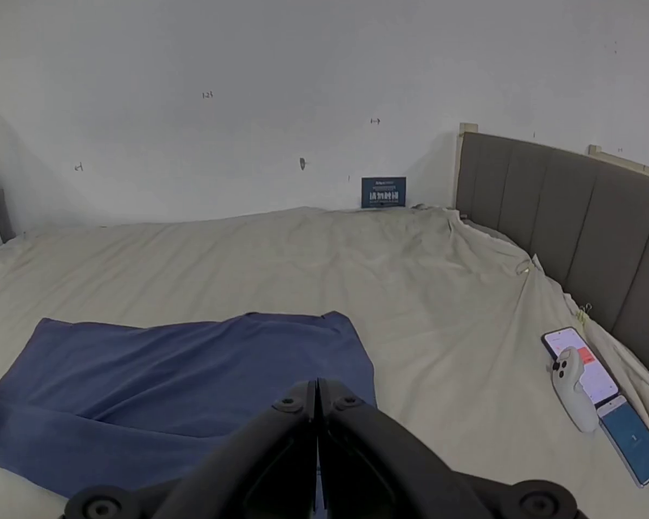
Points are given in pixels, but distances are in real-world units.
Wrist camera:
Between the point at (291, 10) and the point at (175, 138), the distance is 0.640 m.
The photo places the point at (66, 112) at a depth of 0.903 m.
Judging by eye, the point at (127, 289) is 0.621 m from the camera.
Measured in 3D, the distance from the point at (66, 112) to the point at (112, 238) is 0.651 m.
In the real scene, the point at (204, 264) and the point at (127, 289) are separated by 0.205 m, point to point.
